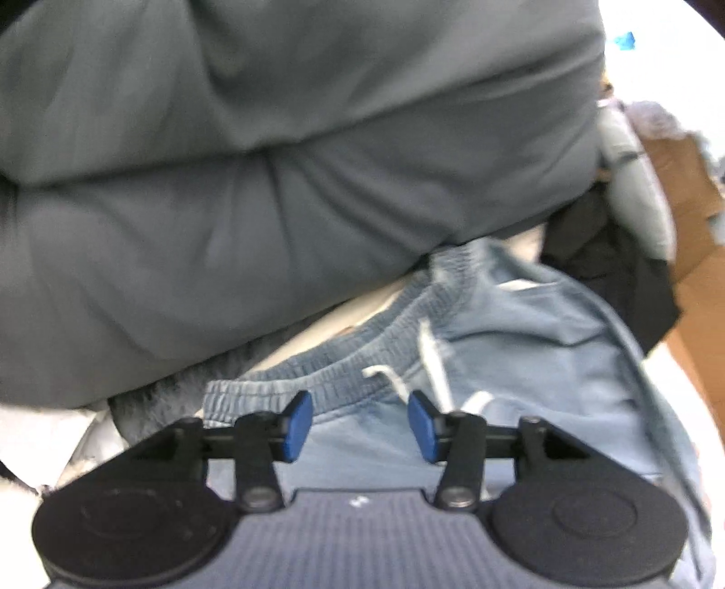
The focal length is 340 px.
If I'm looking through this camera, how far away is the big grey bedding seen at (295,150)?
0.182 m
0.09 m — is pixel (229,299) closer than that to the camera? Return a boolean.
False
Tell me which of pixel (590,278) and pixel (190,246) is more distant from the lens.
Pixel (590,278)
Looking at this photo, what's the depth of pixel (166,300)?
0.175 m
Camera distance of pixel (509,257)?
0.315 m
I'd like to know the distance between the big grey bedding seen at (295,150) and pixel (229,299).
0.103 m
